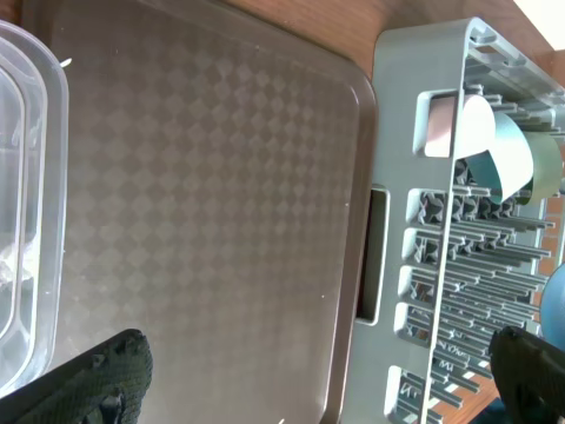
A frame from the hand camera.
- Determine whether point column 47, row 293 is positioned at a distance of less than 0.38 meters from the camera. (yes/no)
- Yes.
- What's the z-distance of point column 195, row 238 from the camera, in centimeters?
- 29.9 centimeters.
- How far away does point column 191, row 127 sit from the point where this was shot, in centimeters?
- 28.6 centimeters.
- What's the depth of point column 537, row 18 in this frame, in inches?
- 26.8 inches.
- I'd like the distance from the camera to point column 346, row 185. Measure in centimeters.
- 40.1 centimeters.
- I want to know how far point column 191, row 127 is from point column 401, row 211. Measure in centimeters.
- 22.3 centimeters.
